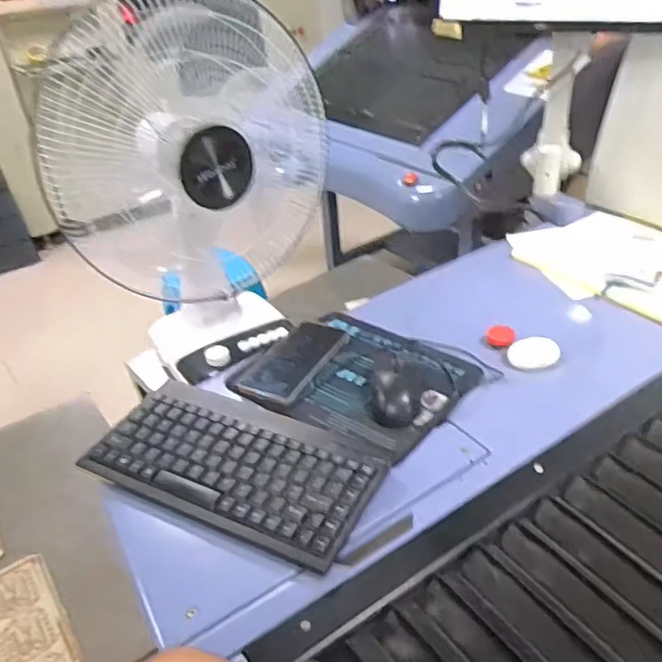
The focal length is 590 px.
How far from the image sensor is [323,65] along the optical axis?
8.270ft

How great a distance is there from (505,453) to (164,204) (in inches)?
31.88

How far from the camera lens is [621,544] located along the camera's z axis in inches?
20.40

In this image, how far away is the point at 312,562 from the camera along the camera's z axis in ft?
1.598

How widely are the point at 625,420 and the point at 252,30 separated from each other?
811 millimetres

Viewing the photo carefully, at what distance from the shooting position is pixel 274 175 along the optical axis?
1138 mm

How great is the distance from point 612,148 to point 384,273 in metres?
0.834

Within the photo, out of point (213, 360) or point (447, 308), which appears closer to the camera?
point (447, 308)

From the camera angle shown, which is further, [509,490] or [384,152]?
[384,152]

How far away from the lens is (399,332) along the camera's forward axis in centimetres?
80.1

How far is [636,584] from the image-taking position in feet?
1.575

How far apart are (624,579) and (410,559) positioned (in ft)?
0.619

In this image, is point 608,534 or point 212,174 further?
point 212,174

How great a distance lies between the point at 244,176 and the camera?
101.7cm

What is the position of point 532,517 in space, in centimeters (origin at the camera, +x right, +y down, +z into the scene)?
(19.2, 17.8, 53.5)

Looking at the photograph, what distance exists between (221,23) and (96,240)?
15.74 inches

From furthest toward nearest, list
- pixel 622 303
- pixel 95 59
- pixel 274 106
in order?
pixel 274 106 > pixel 95 59 > pixel 622 303

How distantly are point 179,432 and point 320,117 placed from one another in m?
0.722

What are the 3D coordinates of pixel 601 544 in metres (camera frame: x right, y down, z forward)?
(0.250, 0.197, 0.514)

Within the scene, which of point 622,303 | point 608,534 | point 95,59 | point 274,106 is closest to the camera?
point 608,534

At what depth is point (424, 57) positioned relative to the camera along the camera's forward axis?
244.3 centimetres

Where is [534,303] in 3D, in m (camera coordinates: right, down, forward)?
(0.292, -0.037, 0.837)

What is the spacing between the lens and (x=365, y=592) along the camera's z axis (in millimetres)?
470
